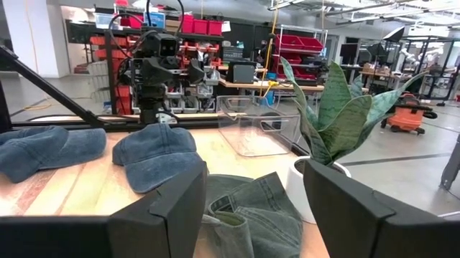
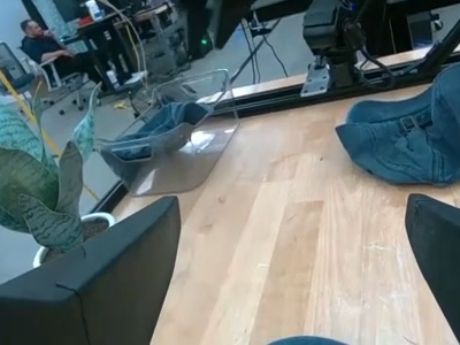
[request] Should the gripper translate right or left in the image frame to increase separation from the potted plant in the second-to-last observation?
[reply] left
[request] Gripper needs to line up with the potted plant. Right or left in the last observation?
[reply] left
